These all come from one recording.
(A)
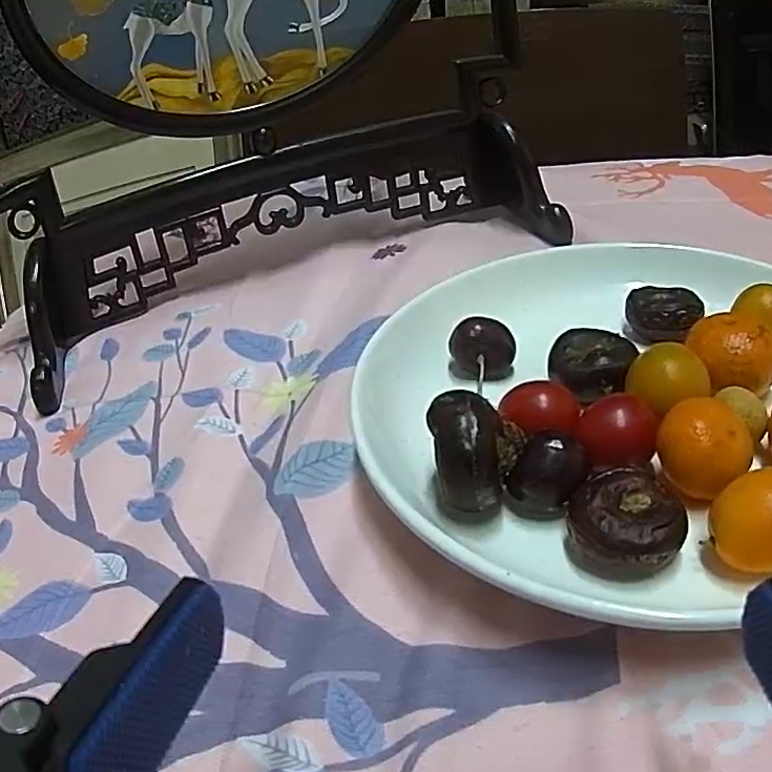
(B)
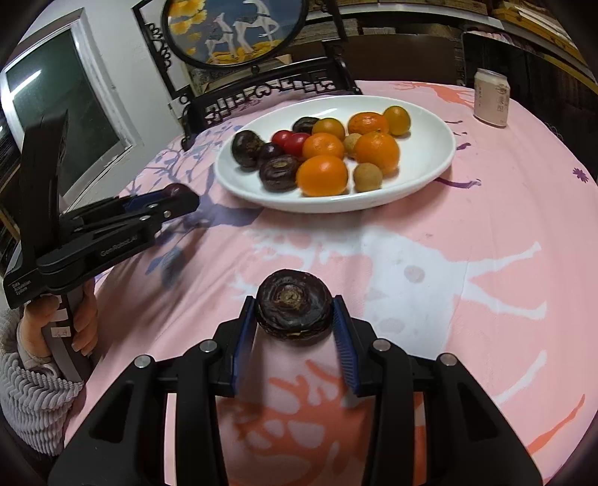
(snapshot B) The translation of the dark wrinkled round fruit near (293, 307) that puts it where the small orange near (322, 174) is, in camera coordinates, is 21 mm to the right, 82 mm up and 54 mm forward.
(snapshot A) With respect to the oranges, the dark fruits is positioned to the left in the frame.
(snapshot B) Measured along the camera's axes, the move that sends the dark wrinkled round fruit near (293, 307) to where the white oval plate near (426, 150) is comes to 135 mm to the right, 127 mm up and 86 mm forward.
